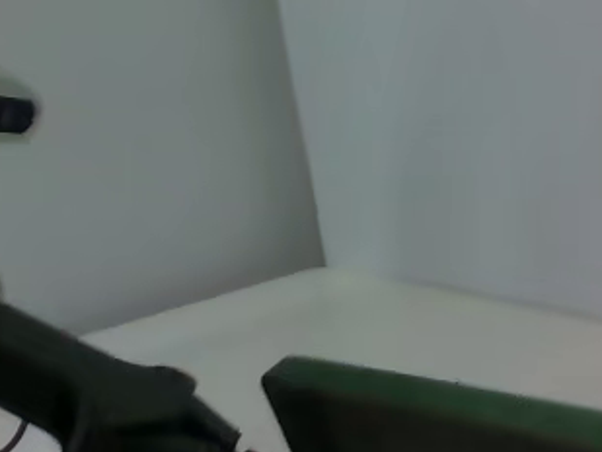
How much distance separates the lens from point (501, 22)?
0.70 metres

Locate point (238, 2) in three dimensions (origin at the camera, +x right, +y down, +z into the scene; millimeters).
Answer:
(-49, -175, 920)

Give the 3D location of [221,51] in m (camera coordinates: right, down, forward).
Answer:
(-0.062, -0.137, 0.921)

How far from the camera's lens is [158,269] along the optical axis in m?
0.93

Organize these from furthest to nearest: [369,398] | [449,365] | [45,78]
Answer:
[45,78] → [449,365] → [369,398]

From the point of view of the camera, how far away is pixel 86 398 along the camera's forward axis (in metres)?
0.42

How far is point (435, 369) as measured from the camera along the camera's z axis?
68.4cm

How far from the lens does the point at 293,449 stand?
47.9 cm

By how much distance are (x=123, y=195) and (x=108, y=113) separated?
6.6 cm

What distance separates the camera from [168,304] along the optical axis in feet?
3.07

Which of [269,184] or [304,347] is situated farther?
[269,184]

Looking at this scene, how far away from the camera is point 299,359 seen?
462 mm

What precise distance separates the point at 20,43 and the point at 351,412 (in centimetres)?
49.2

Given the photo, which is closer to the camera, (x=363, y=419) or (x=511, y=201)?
(x=363, y=419)

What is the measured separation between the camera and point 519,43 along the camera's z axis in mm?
692

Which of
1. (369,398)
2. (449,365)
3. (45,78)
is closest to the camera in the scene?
(369,398)

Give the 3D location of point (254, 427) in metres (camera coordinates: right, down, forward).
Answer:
(-0.025, 0.108, 0.637)

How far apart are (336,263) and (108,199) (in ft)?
0.63

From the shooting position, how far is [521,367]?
66.5 centimetres

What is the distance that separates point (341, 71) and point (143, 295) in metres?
0.24

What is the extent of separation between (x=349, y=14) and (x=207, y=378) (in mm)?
276

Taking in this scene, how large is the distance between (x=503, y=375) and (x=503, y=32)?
0.20 m

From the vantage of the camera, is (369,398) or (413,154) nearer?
(369,398)
